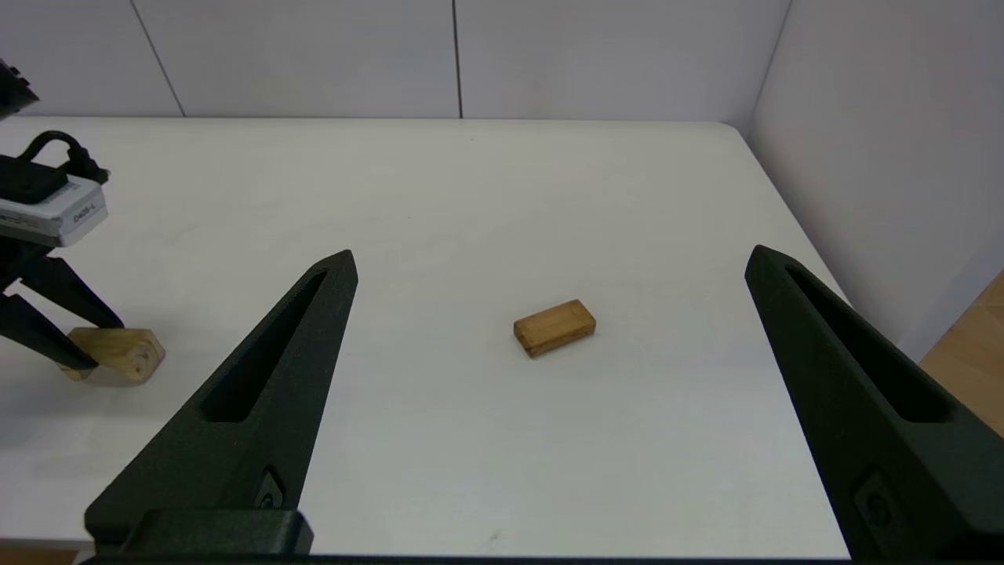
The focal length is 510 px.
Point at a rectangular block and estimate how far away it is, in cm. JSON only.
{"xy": [554, 328], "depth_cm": 40.0}
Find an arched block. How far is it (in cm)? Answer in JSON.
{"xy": [118, 353], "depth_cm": 36.3}
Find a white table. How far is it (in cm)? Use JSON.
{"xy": [470, 196], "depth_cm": 58.3}
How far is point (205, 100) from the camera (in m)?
0.710
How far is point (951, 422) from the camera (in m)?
0.075
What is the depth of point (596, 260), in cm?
49.1
